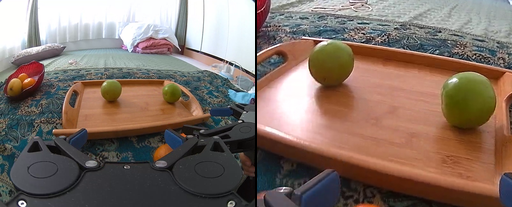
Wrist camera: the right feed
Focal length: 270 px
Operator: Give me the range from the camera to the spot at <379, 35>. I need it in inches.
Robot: 22 in
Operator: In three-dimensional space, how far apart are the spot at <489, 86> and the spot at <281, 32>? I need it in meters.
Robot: 0.49 m
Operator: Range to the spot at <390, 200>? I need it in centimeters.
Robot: 21 cm
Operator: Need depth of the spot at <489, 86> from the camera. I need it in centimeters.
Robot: 26 cm
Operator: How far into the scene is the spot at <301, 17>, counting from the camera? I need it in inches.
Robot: 28 in
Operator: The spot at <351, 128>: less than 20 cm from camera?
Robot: No
